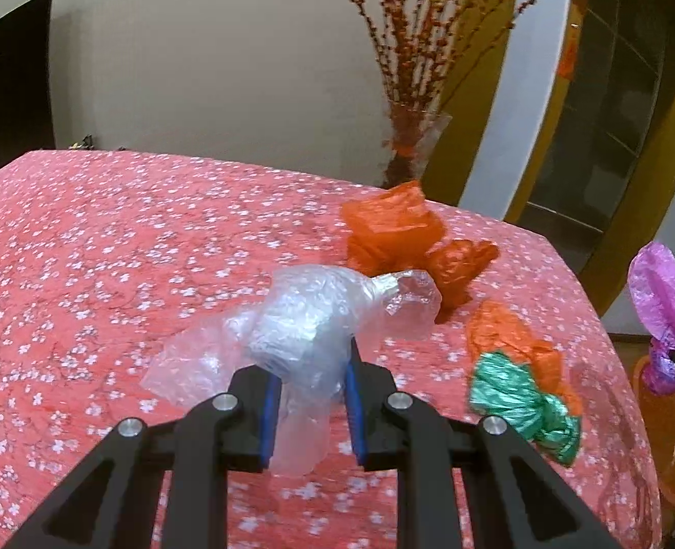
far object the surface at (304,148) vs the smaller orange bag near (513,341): The surface at (304,148)
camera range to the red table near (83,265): 24.0cm
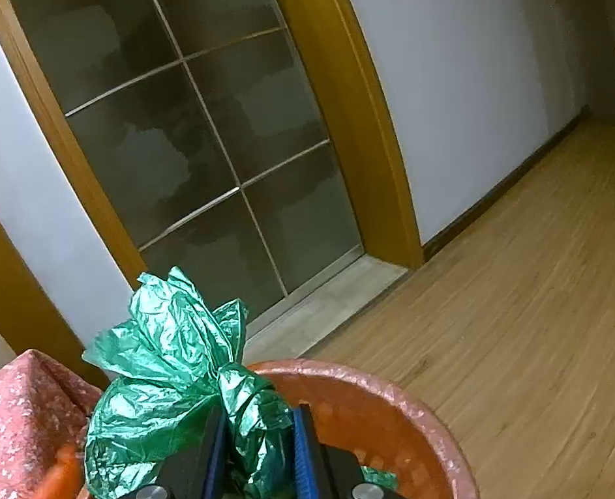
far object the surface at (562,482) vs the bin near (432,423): The surface at (562,482)
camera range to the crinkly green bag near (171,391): 12.0cm
